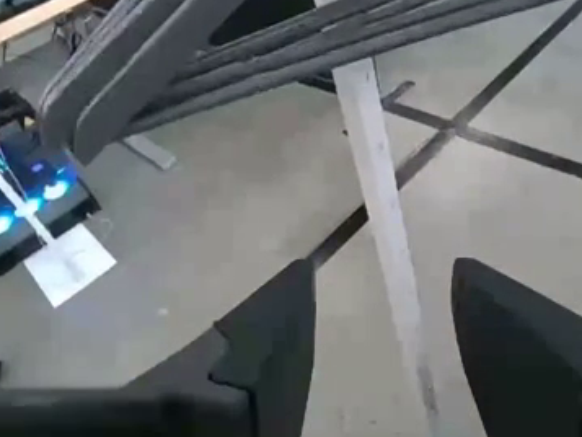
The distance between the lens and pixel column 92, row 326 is 178 centimeters.
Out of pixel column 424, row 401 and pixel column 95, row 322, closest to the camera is pixel column 424, row 401.
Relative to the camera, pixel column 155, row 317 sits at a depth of 174 centimeters.
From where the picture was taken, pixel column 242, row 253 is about 185 centimeters away.
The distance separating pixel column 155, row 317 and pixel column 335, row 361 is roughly 62 centimeters.
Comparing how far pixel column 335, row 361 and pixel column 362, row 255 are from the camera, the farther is pixel column 362, row 255.
